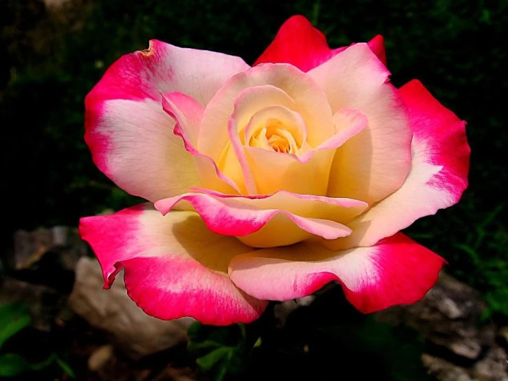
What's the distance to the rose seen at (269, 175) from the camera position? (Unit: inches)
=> 8.3
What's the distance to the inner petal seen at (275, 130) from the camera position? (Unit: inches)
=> 8.6
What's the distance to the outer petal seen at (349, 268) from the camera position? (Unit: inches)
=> 7.9
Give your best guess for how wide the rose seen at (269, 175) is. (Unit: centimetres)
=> 10.6
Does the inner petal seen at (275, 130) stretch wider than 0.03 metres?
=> No.
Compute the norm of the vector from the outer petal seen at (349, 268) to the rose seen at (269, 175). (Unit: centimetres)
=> 3.4
